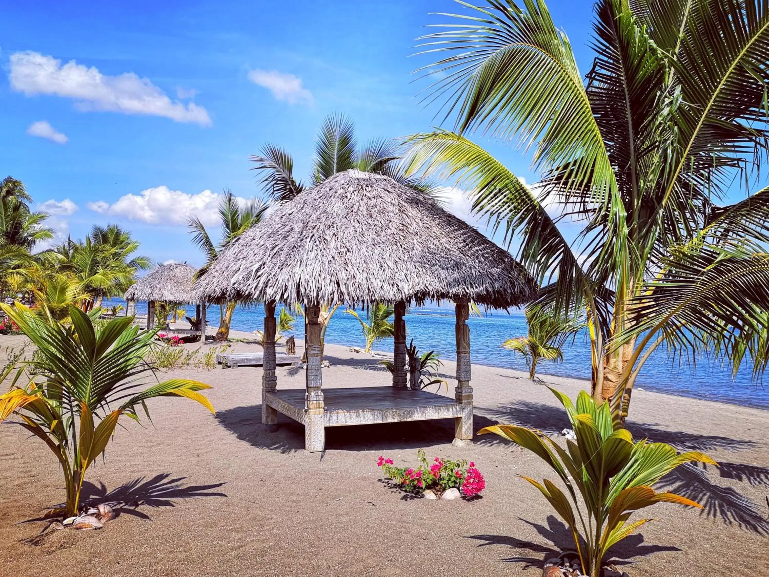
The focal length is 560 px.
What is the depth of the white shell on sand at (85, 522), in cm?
404.3
